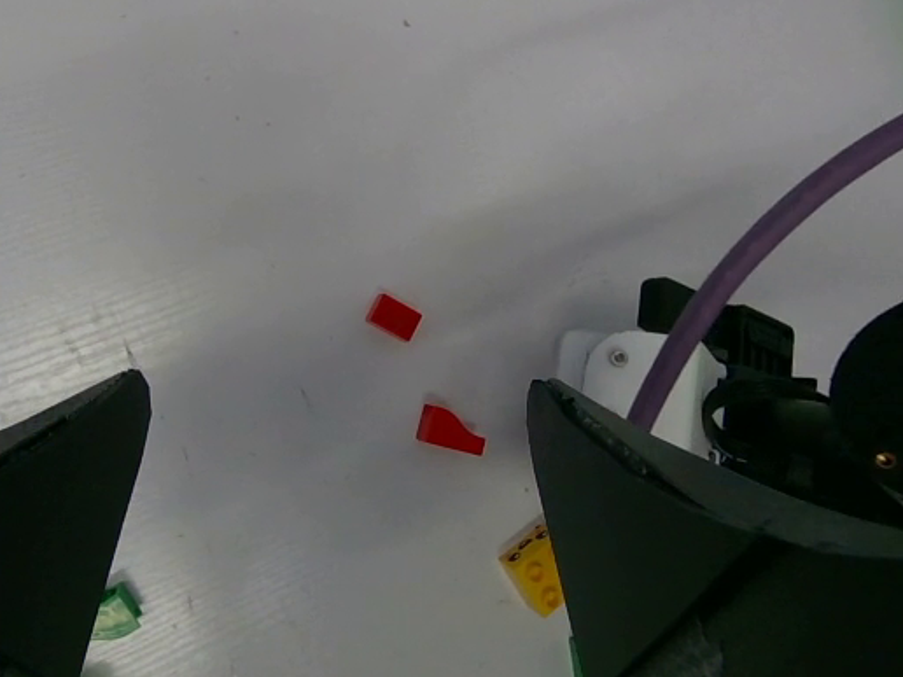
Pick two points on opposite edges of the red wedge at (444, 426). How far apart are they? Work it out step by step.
Physical size ≈ 3.3 cm
Opposite edges: (421, 421), (482, 436)
Size in the image = √((482 - 421)² + (436 - 421)²) = 63 px
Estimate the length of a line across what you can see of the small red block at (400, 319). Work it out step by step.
Physical size ≈ 2.6 cm
Opposite edges: (371, 305), (417, 328)
Size in the image = √((417 - 371)² + (328 - 305)²) = 51 px
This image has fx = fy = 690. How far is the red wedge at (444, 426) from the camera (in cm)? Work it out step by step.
Depth = focal length × physical size / size in the image = 690 × 3.3 / 63 = 36.1 cm
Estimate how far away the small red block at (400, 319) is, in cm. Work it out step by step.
Depth = focal length × physical size / size in the image = 690 × 2.6 / 51 = 35.2 cm
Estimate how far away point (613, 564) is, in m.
0.101
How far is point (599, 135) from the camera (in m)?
0.396
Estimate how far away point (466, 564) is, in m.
0.361
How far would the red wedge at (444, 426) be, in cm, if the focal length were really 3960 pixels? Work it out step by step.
Depth = focal length × physical size / size in the image = 3960 × 3.3 / 63 = 207.4 cm
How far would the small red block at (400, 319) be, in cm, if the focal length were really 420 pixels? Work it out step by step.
Depth = focal length × physical size / size in the image = 420 × 2.6 / 51 = 21.4 cm
